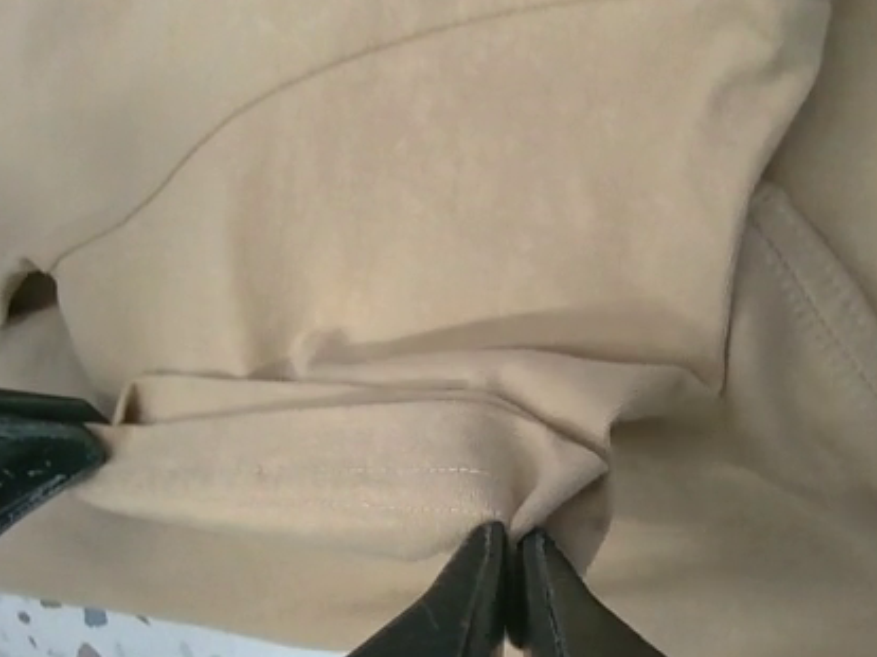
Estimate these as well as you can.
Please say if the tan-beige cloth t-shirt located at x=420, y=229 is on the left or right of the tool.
Left.

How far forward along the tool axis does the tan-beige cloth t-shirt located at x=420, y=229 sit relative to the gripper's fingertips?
About 0.071 metres.

